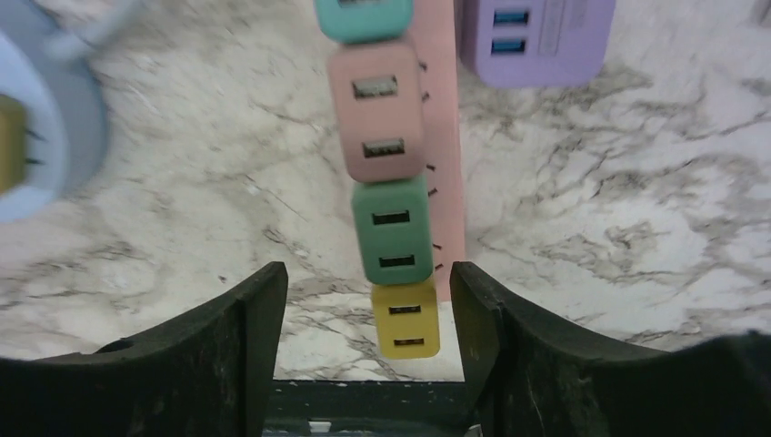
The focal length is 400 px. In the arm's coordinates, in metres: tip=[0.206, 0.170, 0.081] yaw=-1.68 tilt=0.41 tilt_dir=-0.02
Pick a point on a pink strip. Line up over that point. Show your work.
Pink strip: at (445, 137)
Going straight down, the gripper lands at: (370, 269)
Gap right in the picture ≈ 0.030 m
Gap up in the picture ≈ 0.040 m
Picture right, in the arm's axes = (cos(yaw), sin(yaw)) = (cos(-1.68), sin(-1.68)) = (-0.109, -0.994)
Picture up, in the arm's axes = (-sin(yaw), cos(yaw)) = (0.994, -0.109)
Move = gap right · picture right + gap up · picture up = 0.030 · (-0.109, -0.994) + 0.040 · (0.994, -0.109) = (0.036, -0.034) m
Target = tip + move = (0.206, 0.170) + (0.036, -0.034) = (0.242, 0.136) m
Length of the move = √(0.036² + (-0.034)²) = 0.050 m
Lined up before moving (within 0.02 m)? 0.050 ≥ 0.02, so no
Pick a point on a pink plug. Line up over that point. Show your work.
Pink plug: at (375, 113)
Going straight down, the gripper lands at: (370, 269)
Gap right in the picture ≈ 0.004 m
Gap up in the picture ≈ 0.060 m
Picture right, in the arm's axes = (cos(yaw), sin(yaw)) = (cos(-1.68), sin(-1.68)) = (-0.109, -0.994)
Picture up, in the arm's axes = (-sin(yaw), cos(yaw)) = (0.994, -0.109)
Move = gap right · picture right + gap up · picture up = 0.004 · (-0.109, -0.994) + 0.060 · (0.994, -0.109) = (0.059, -0.011) m
Target = tip + move = (0.206, 0.170) + (0.059, -0.011) = (0.265, 0.159) m
Length of the move = √(0.059² + (-0.011)²) = 0.060 m
Lined up before moving (within 0.02 m)? 0.060 ≥ 0.02, so no
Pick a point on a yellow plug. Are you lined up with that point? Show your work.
Yellow plug: at (405, 320)
Going straight down, the gripper lands at: (370, 269)
Gap right in the picture ≈ 0.014 m
Gap up in the picture ≈ -0.022 m
Picture right, in the arm's axes = (cos(yaw), sin(yaw)) = (cos(-1.68), sin(-1.68)) = (-0.109, -0.994)
Picture up, in the arm's axes = (-sin(yaw), cos(yaw)) = (0.994, -0.109)
Move = gap right · picture right + gap up · picture up = 0.014 · (-0.109, -0.994) + (-0.022) · (0.994, -0.109) = (-0.023, -0.012) m
Target = tip + move = (0.206, 0.170) + (-0.023, -0.012) = (0.183, 0.158) m
Length of the move = √((-0.023)² + (-0.012)²) = 0.026 m
Lined up (within 0.02 m)? 0.026 ≥ 0.02, so no
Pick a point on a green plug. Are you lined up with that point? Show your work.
Green plug: at (393, 232)
Going straight down, the gripper lands at: (370, 269)
Gap right in the picture ≈ 0.009 m
Gap up in the picture ≈ 0.020 m
Picture right, in the arm's axes = (cos(yaw), sin(yaw)) = (cos(-1.68), sin(-1.68)) = (-0.109, -0.994)
Picture up, in the arm's axes = (-sin(yaw), cos(yaw)) = (0.994, -0.109)
Move = gap right · picture right + gap up · picture up = 0.009 · (-0.109, -0.994) + 0.020 · (0.994, -0.109) = (0.019, -0.011) m
Target = tip + move = (0.206, 0.170) + (0.019, -0.011) = (0.225, 0.159) m
Length of the move = √(0.019² + (-0.011)²) = 0.022 m
Lined up (within 0.02 m)? 0.022 ≥ 0.02, so no
